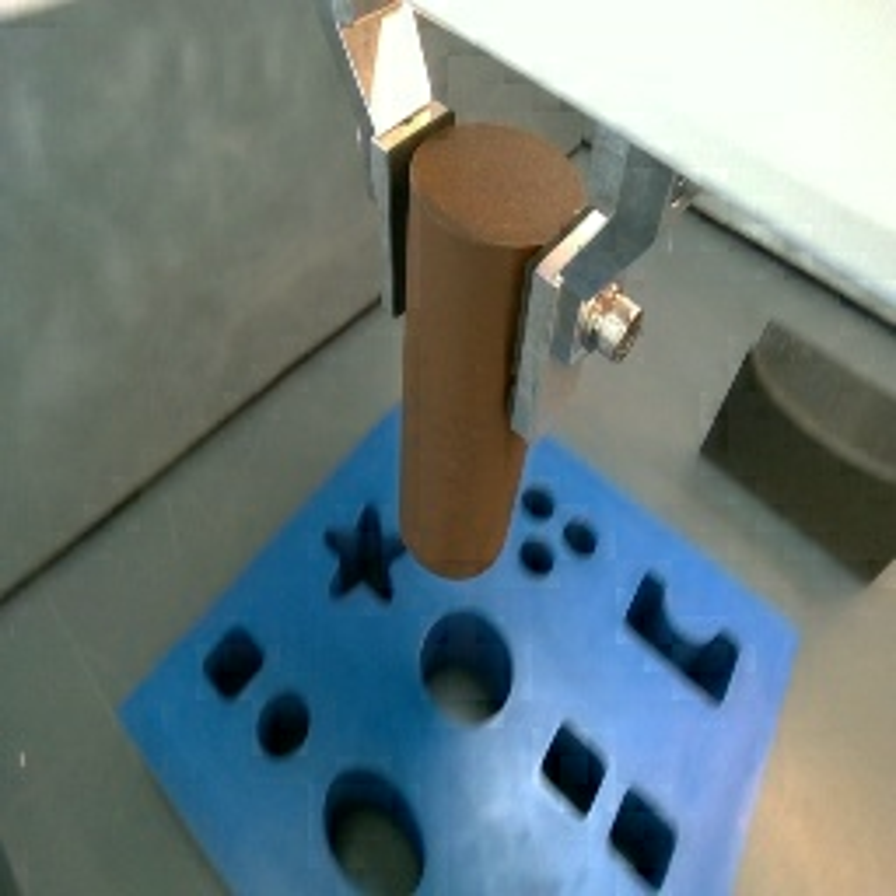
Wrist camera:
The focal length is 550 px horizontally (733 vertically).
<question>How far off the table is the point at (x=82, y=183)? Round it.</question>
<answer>11 cm</answer>
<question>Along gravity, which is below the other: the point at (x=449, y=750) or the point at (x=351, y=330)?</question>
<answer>the point at (x=351, y=330)</answer>
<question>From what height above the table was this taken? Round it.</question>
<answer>29 cm</answer>
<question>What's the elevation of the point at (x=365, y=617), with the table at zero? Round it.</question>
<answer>5 cm</answer>
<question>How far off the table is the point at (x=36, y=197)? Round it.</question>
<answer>11 cm</answer>
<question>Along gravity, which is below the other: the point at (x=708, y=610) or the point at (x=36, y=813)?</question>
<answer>the point at (x=36, y=813)</answer>
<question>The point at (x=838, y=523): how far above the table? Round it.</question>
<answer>2 cm</answer>
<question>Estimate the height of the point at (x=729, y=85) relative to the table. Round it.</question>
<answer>26 cm</answer>
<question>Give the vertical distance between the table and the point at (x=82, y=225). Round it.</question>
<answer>10 cm</answer>
